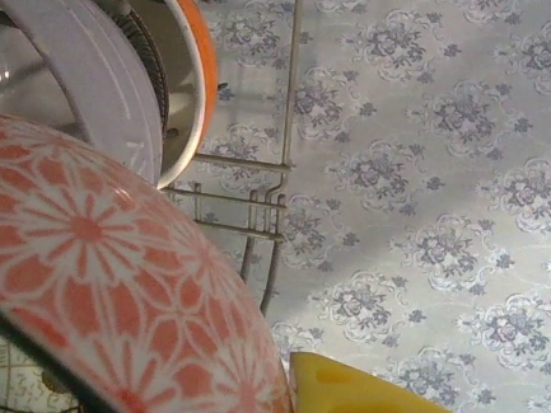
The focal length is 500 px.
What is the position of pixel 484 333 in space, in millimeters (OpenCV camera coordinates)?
(177, 108, 426)

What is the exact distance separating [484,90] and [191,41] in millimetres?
315

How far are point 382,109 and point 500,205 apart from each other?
12.9 centimetres

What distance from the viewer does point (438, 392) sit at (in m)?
0.43

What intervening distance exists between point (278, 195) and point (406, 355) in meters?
0.18

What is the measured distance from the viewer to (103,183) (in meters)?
0.06

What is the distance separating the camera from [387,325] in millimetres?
438

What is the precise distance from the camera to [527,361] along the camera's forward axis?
16.61 inches

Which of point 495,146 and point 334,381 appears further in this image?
point 495,146

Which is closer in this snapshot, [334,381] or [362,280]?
[334,381]

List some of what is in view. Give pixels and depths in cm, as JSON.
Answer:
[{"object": "pink flower-patterned bowl", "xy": [83, 257], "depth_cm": 5.3}]

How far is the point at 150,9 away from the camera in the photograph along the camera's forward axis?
0.20 metres

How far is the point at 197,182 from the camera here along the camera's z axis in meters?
0.46

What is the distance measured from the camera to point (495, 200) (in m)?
0.42

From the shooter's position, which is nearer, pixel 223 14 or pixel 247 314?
pixel 247 314

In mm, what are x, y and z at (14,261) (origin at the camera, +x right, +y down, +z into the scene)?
(-25, 5, 48)

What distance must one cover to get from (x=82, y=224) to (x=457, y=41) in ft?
1.43

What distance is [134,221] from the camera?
0.204 ft
